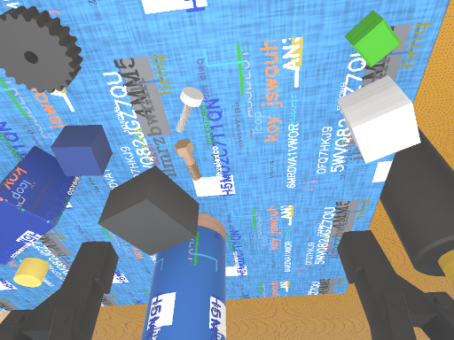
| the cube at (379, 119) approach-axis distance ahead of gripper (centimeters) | 7.7 |
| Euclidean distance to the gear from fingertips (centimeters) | 14.9 |
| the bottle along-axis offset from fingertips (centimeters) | 3.9 |
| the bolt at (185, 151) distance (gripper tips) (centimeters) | 11.2 |
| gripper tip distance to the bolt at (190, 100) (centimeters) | 10.3 |
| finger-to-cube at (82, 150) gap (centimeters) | 13.2 |
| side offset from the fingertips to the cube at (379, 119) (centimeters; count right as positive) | +9.3 |
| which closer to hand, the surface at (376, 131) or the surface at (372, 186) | surface at (376, 131) |
